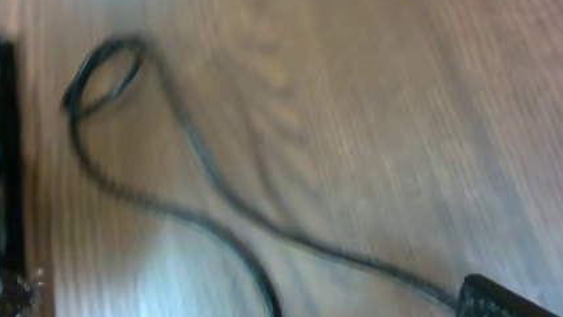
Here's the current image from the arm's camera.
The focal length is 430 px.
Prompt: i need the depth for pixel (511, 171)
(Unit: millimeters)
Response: 222 millimeters

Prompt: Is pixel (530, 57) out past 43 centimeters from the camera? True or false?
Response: False

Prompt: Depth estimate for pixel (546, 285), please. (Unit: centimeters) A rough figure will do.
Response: 21 centimeters

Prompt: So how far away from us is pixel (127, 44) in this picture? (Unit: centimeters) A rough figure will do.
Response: 30 centimeters

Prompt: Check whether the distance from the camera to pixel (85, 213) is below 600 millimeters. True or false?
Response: True

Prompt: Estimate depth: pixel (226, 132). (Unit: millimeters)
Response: 266 millimeters

